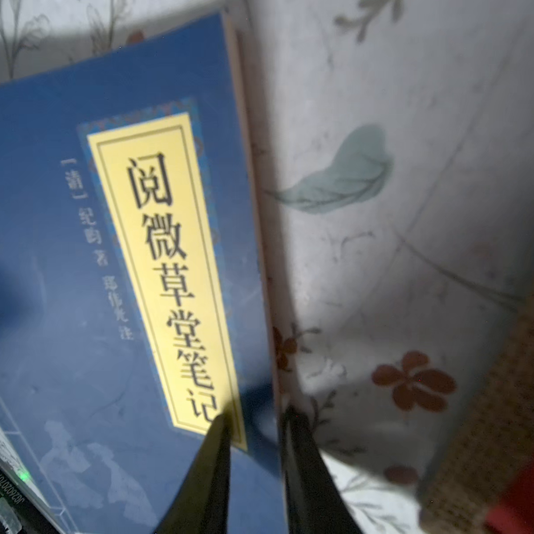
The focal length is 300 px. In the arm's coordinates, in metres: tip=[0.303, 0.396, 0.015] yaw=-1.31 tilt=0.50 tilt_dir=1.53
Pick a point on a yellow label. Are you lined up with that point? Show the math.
Yellow label: pixel (163, 278)
Spot straight below the gripper: (263, 433)
Offset right in the image ≈ -0.028 m
Offset up in the image ≈ 0.048 m
Image right, in the arm's axes = (cos(yaw), sin(yaw)) = (cos(-1.31), sin(-1.31)) = (0.258, -0.966)
Image up, in the arm's axes = (-sin(yaw), cos(yaw)) = (0.966, 0.258)
Move = offset right * image right + offset up * image up = -0.028 * (0.258, -0.966) + 0.048 * (0.966, 0.258) = (0.039, 0.039) m
Goal = tip + move = (0.303, 0.396) + (0.039, 0.039) = (0.342, 0.435) m
Distance to move = sqrt(0.039^2 + 0.039^2) = 0.055 m
Lined up (within 0.02 m)? 0.055 >= 0.02, so no
